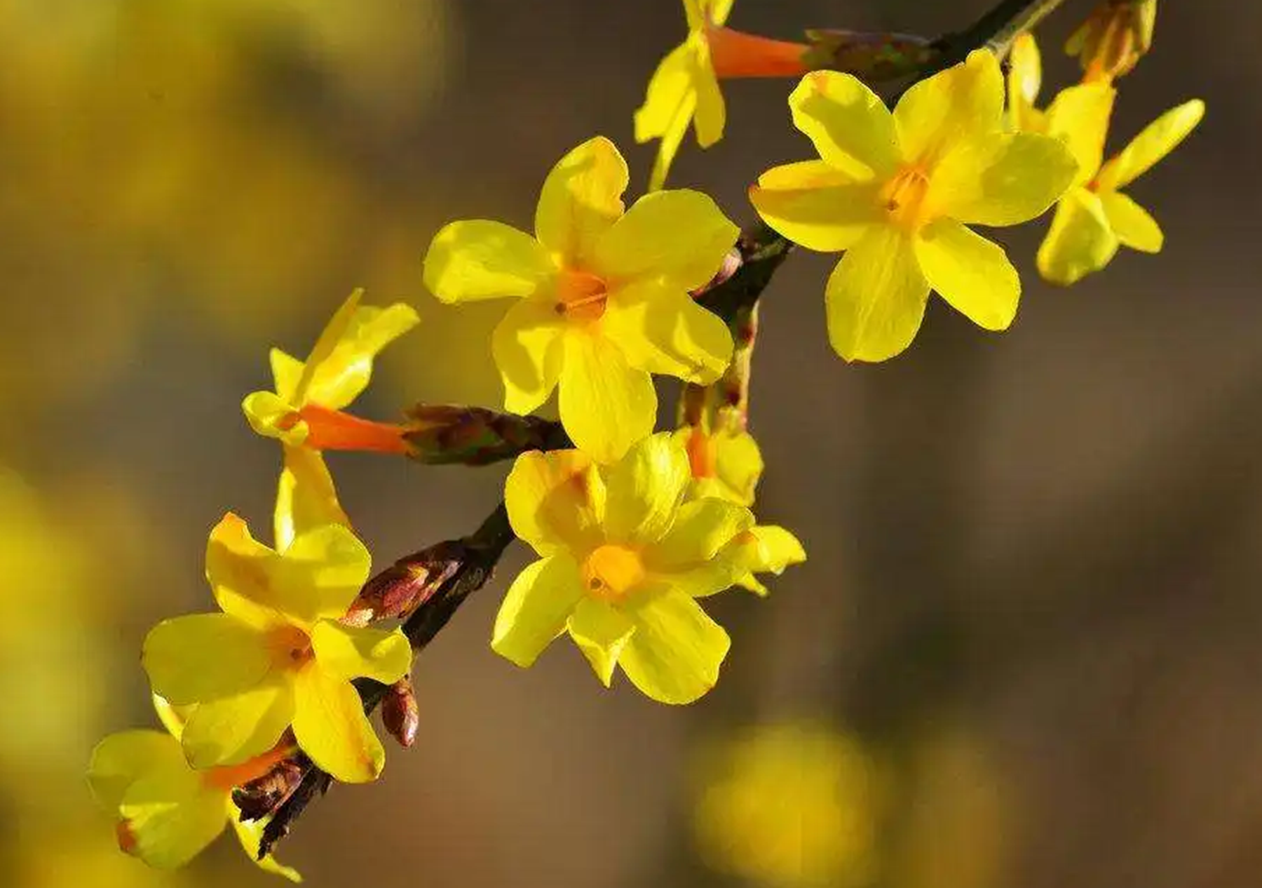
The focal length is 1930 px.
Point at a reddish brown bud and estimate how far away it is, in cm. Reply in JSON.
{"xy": [405, 583], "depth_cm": 15.4}
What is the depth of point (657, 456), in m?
0.142
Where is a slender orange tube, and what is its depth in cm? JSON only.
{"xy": [350, 432], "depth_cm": 17.0}
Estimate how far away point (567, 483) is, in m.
0.145
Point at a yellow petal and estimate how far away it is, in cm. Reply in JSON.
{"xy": [1001, 178], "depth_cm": 14.7}
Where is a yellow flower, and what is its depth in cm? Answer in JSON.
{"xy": [911, 200], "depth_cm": 14.9}
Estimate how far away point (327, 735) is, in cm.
14.3
